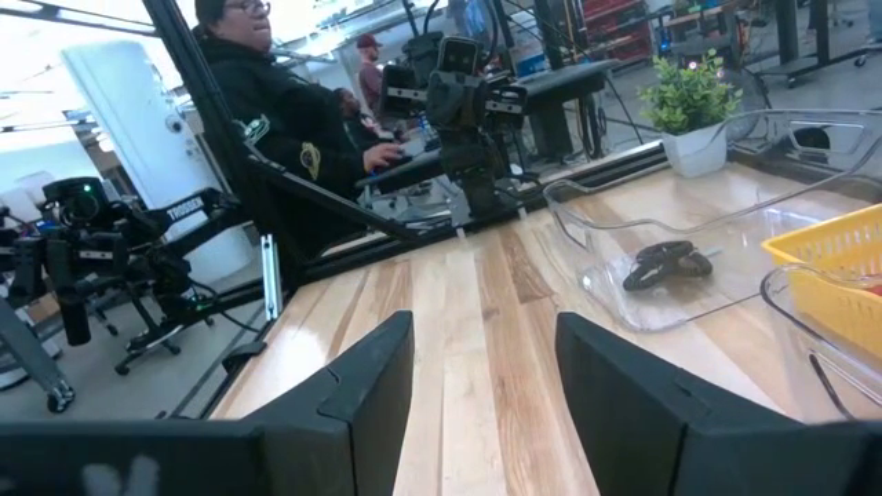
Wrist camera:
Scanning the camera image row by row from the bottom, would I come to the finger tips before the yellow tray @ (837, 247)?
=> Yes
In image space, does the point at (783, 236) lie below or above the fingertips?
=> Above
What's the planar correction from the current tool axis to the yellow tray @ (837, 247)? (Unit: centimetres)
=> Right 29.2 cm; down 6.1 cm
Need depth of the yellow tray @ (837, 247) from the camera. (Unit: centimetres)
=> 34.0 cm
